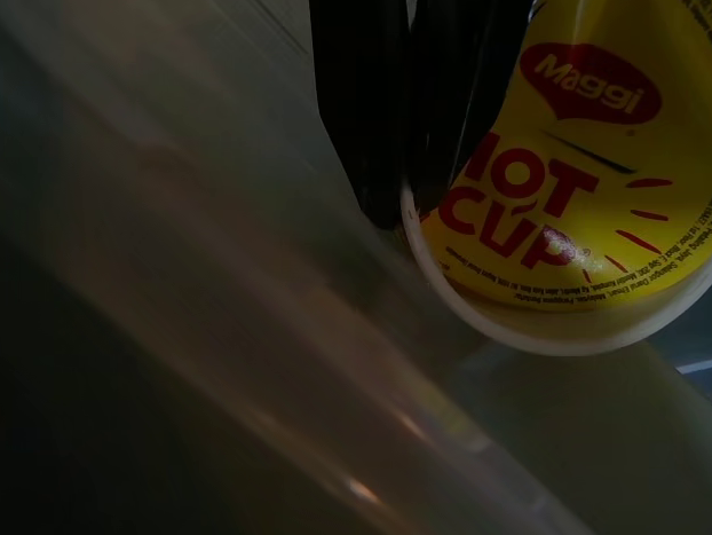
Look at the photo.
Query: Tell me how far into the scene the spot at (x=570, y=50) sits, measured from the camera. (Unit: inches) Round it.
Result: Approximately 4 inches.
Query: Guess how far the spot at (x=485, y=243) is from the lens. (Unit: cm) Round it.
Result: Around 11 centimeters.
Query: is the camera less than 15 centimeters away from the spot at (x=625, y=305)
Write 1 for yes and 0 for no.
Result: 1
